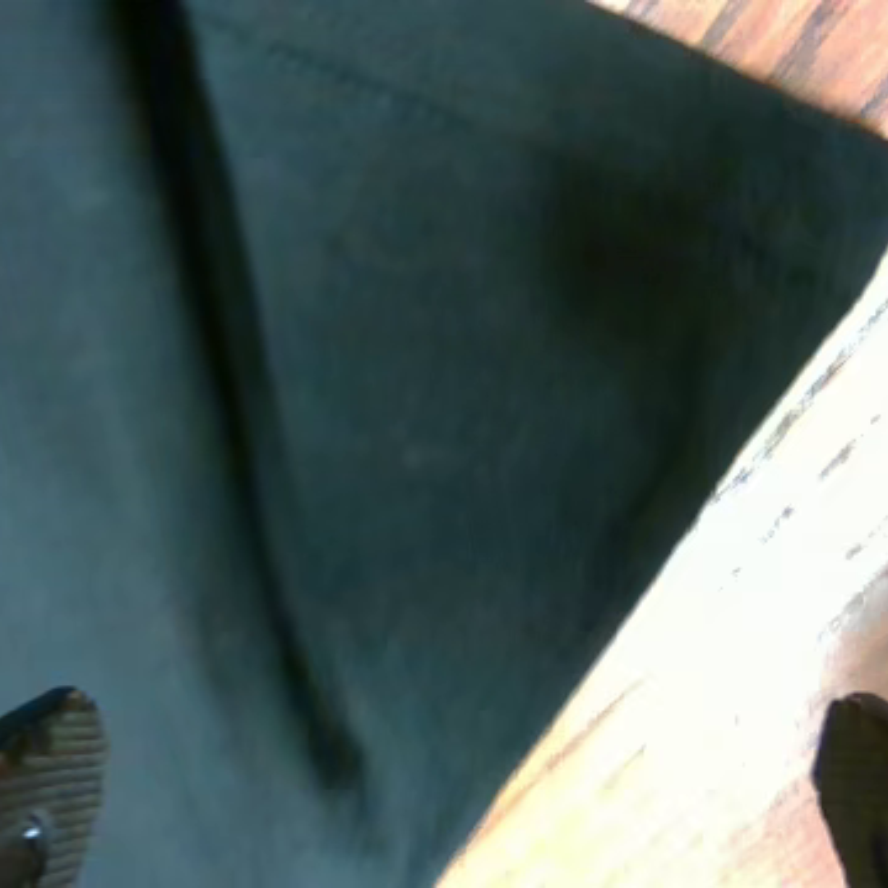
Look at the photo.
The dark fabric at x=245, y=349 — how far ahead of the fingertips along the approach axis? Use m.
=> Around 0.049 m forward.
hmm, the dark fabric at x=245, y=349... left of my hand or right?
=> Should be left.
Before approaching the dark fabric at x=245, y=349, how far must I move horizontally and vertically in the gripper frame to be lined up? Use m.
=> It's 0.034 m left and 0.032 m up.
